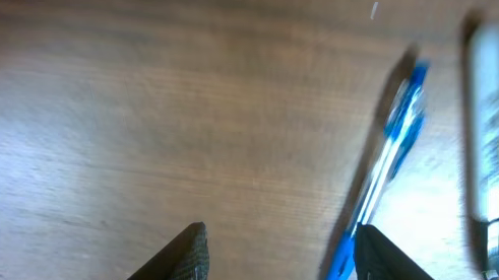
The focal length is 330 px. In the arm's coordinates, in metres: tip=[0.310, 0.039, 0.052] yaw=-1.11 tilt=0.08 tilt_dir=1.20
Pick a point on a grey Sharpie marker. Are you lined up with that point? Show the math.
Grey Sharpie marker: at (485, 54)
Where the gripper would land: (290, 144)
Error right in the image ~ 0.074 m
Error up in the image ~ 0.045 m
Image right, in the arm's axes = (cos(yaw), sin(yaw)) = (cos(-1.11), sin(-1.11)) = (0.445, -0.896)
Image up, in the arm's axes = (-sin(yaw), cos(yaw)) = (0.896, 0.445)
Move = error right * image right + error up * image up = 0.074 * (0.445, -0.896) + 0.045 * (0.896, 0.445) = (0.073, -0.046) m
Target = tip + move = (0.310, 0.039) + (0.073, -0.046) = (0.383, -0.007) m
Distance to move = sqrt(0.073**2 + (-0.046)**2) = 0.086 m
Lined up (within 0.02 m)? 0.086 >= 0.02, so no
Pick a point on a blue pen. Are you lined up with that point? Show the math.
Blue pen: at (403, 123)
Where the gripper would land: (290, 144)
Error right in the image ~ 0.048 m
Error up in the image ~ 0.015 m
Image right, in the arm's axes = (cos(yaw), sin(yaw)) = (cos(-1.11), sin(-1.11)) = (0.445, -0.896)
Image up, in the arm's axes = (-sin(yaw), cos(yaw)) = (0.896, 0.445)
Move = error right * image right + error up * image up = 0.048 * (0.445, -0.896) + 0.015 * (0.896, 0.445) = (0.035, -0.036) m
Target = tip + move = (0.310, 0.039) + (0.035, -0.036) = (0.345, 0.003) m
Distance to move = sqrt(0.035**2 + (-0.036)**2) = 0.050 m
Lined up (within 0.02 m)? 0.050 >= 0.02, so no
